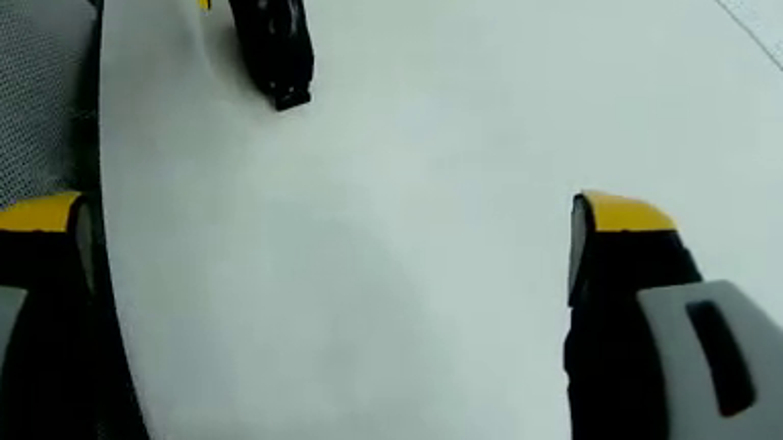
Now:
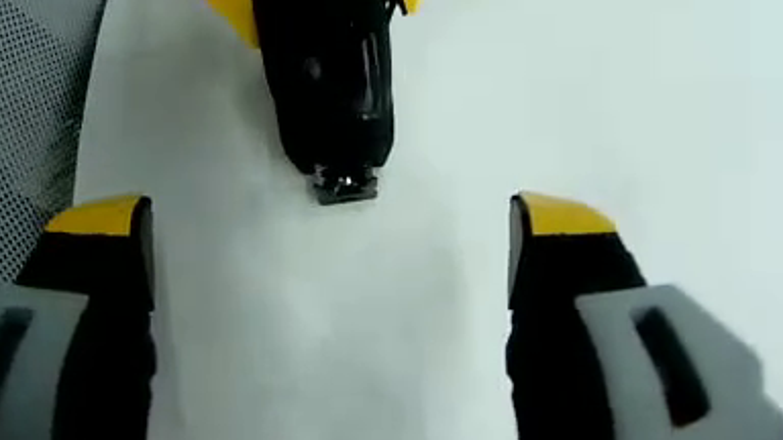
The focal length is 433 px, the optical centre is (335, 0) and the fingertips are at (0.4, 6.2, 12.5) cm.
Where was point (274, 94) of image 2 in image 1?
[239, 38]
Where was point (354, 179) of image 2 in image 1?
[295, 87]
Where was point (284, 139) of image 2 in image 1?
[249, 70]
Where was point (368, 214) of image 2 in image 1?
[311, 115]
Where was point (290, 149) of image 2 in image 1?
[254, 72]
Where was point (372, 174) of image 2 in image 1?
[308, 86]
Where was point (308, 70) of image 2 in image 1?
[258, 4]
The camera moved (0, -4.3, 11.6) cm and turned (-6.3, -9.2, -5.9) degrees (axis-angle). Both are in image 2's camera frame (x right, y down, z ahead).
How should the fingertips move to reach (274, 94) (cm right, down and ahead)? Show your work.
Same point in image 1: (239, 38)
Lens distortion: small
Corrected for the turn = (239, 38) rotated by (6.3, 9.2, 5.9) degrees = (309, -16)
Disparity in y = -16 - 94 = -110 px
Pixels from centre = -16 - 0 = -16 px
Depth = (focal length × move down - pixels from centre × move ahead) / disparity = (433 × (-4.3) - (-16) × 11.6) / (-110) = (-1861.9 - (-185.6)) / (-110) = -1676.3 / (-110) = 15.2 cm
Right of the camera = (x - centre x) × depth / focal length = (274 - 335) × 15.2 / 433 = -2.1 cm
Down from the camera = (y - centre y) × depth / focal length = (94 - 0) × 15.2 / 433 = 3.3 cm
From the fingertips = (right, down, depth) - fingertips = (-2.1, 3.3, 15.2) - (0.4, 6.2, 12.5) = (-2.5, -2.9, 2.7) cm
Between the fingers? no
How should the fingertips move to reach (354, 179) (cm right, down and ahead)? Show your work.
Same point in image 1: (295, 87)
Lens distortion: small
Corrected for the turn = (295, 87) rotated by (6.3, 9.2, 5.9) degrees = (359, 37)
Disparity in y = 37 - 179 = -142 px
Pixels from centre = 37 - 0 = 37 px
Depth = (focal length × move down - pixels from centre × move ahead) / disparity = (433 × (-4.3) - 37 × 11.6) / (-142) = (-1861.9 - 429.2) / (-142) = -2291.1 / (-142) = 16.1 cm
Right of the camera ≈ 0.8 cm
Down from the camera ≈ 7.1 cm
From the fingertips = (right, down, depth) - fingertips = (0.8, 7.1, 16.1) - (0.4, 6.2, 12.5) = (0.4, 0.9, 3.6) cm
Between the fingers? no
